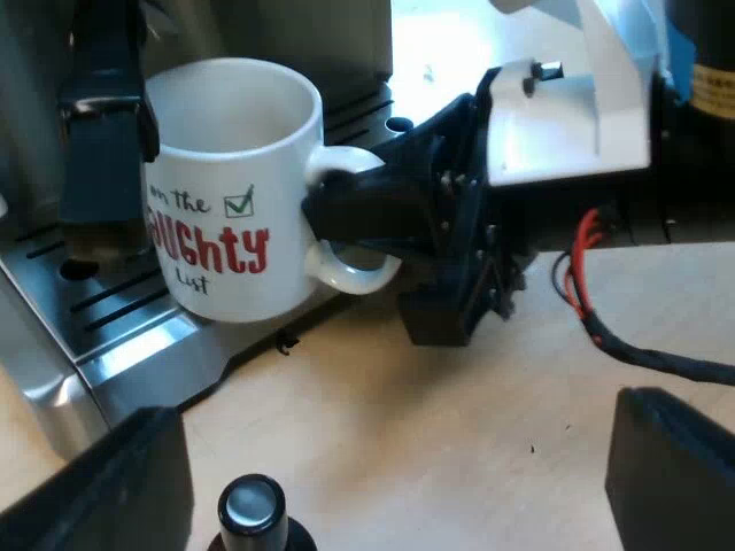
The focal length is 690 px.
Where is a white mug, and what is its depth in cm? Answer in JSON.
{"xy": [238, 163], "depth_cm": 26.2}
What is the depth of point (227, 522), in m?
0.250
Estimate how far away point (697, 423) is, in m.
0.100
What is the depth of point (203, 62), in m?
0.309
